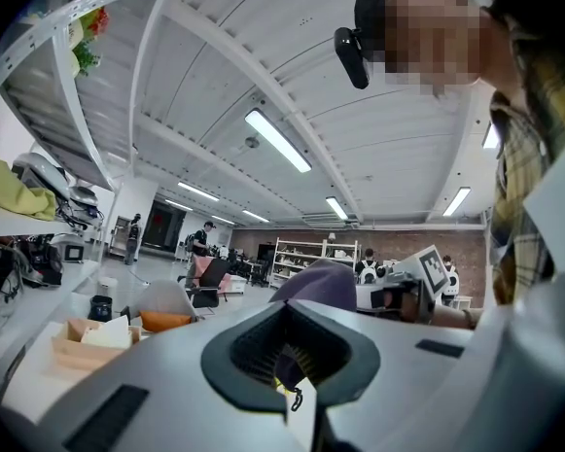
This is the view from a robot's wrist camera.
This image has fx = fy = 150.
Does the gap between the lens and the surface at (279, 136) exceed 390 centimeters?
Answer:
no
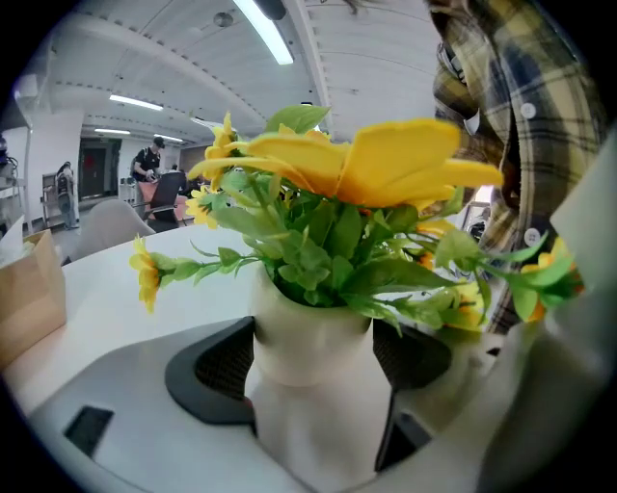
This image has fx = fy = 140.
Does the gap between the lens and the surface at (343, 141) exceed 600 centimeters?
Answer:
no
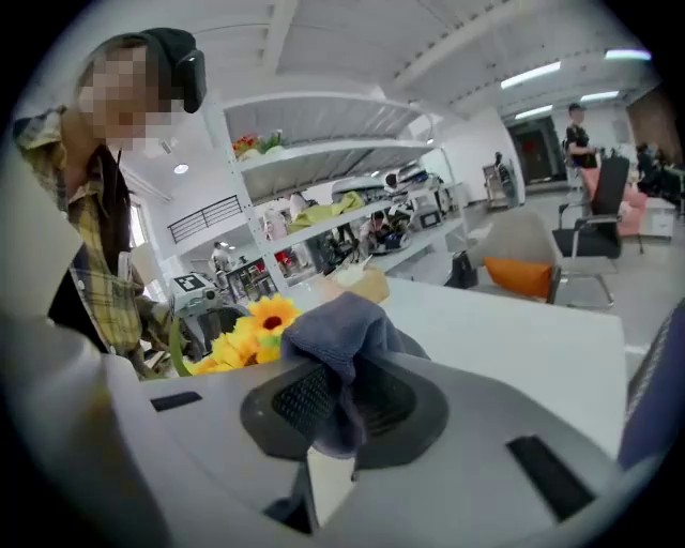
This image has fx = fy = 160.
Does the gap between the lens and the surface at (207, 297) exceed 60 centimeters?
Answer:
no
